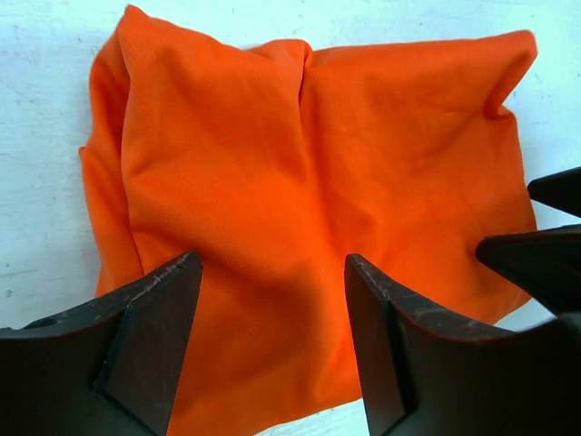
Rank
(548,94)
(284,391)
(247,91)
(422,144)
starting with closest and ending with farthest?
(247,91)
(284,391)
(422,144)
(548,94)

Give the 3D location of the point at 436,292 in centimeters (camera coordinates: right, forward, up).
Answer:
(8.5, 19.7, -3.9)

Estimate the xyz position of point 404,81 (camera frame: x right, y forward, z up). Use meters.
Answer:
(0.063, 0.184, 0.073)

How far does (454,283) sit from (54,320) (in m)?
0.19

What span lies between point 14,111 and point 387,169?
0.18 meters

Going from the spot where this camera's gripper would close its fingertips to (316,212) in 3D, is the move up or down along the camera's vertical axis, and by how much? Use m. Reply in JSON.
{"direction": "up", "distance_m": 0.022}

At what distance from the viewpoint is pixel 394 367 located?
0.270 ft

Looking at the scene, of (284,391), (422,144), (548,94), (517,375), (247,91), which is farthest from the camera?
(548,94)

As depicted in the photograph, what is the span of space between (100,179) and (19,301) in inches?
2.69

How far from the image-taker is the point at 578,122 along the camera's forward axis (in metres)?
0.30

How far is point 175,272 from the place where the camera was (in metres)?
0.12

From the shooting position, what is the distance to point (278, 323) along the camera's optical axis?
0.558 ft

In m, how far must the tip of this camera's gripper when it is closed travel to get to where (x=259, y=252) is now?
0.01

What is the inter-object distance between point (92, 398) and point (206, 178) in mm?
100

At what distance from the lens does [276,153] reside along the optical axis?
6.70 inches

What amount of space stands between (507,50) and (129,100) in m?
0.19

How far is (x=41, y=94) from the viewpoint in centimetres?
16.4

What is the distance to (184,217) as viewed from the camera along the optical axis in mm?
148

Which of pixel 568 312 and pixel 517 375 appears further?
pixel 568 312

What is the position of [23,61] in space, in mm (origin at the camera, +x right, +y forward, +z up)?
(-120, 162, 74)

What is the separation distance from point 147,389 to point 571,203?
270 millimetres

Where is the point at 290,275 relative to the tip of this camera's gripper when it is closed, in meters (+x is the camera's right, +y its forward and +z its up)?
(0.009, 0.018, -0.009)

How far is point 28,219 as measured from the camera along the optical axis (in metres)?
0.16

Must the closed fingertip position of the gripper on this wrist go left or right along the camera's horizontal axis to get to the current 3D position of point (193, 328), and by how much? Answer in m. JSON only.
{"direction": "left", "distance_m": 0.034}

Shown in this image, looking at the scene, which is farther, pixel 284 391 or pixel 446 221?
pixel 446 221

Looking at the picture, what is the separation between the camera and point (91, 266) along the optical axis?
0.17 meters

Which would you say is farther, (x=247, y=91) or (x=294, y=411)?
(x=294, y=411)
